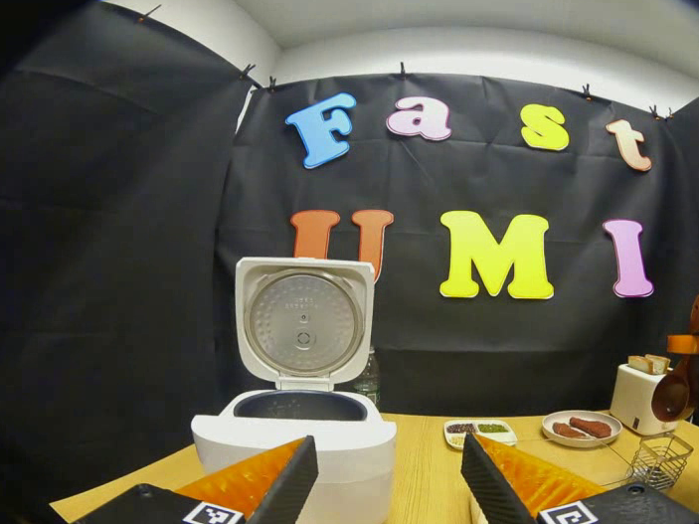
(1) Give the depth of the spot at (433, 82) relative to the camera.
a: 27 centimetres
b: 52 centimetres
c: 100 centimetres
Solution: c
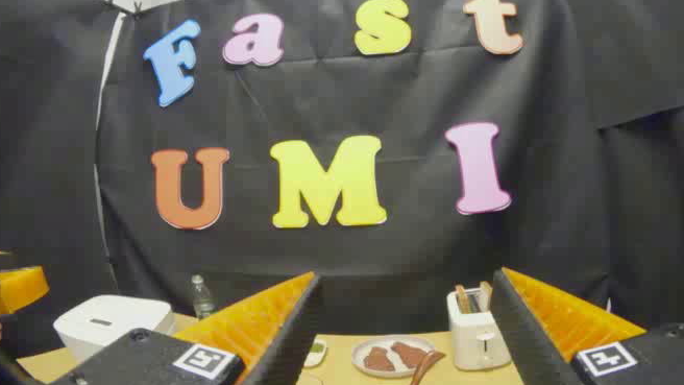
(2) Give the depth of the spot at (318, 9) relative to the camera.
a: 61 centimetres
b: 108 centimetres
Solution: b
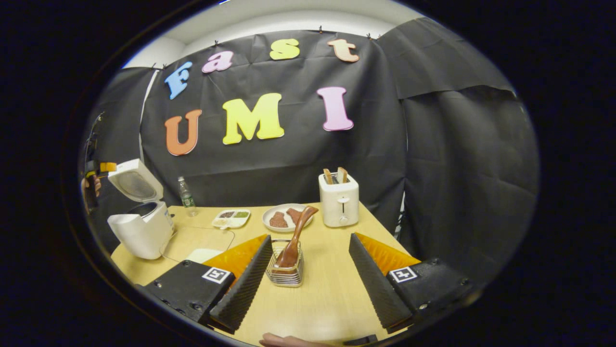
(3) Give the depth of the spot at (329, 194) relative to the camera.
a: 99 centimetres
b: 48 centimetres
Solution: b
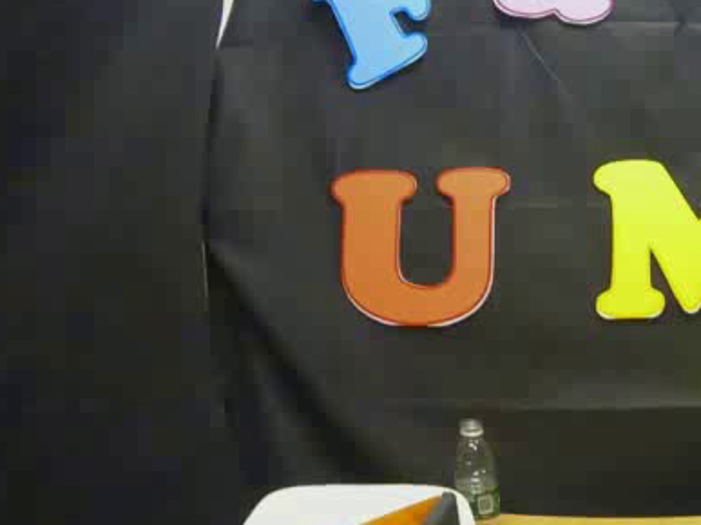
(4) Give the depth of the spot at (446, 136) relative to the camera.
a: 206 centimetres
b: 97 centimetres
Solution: b
